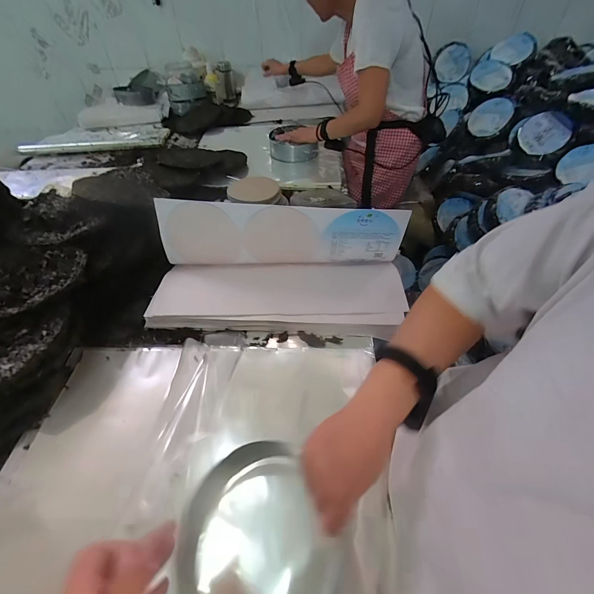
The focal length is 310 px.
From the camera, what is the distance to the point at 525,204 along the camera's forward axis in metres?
0.936

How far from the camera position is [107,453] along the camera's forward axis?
17.92 inches

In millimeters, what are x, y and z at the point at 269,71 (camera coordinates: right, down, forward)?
(-127, -1043, 1449)

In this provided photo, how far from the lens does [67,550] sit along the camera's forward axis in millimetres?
366

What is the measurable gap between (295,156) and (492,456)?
108.7 cm

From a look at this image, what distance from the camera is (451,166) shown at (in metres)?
1.206

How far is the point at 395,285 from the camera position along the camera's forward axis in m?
0.658

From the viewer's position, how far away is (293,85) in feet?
4.766

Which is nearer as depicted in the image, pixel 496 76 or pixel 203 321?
pixel 203 321

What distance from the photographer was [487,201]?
38.09 inches

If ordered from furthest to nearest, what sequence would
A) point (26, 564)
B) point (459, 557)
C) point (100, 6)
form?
point (100, 6) → point (26, 564) → point (459, 557)

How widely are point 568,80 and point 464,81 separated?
440 millimetres

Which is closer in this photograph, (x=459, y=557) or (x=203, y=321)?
(x=459, y=557)

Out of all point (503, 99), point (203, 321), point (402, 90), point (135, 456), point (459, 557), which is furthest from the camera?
point (503, 99)

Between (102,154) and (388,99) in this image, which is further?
(102,154)

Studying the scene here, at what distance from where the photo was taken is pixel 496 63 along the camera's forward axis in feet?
4.090

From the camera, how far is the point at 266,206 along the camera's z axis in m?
0.600

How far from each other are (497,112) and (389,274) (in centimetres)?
98.5

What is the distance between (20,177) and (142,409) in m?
1.026

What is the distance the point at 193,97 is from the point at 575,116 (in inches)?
60.46

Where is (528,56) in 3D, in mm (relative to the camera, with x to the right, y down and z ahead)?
(942, -977, 1274)

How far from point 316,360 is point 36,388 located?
0.435 m

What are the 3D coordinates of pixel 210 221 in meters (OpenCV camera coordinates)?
(-0.176, -0.154, 0.635)
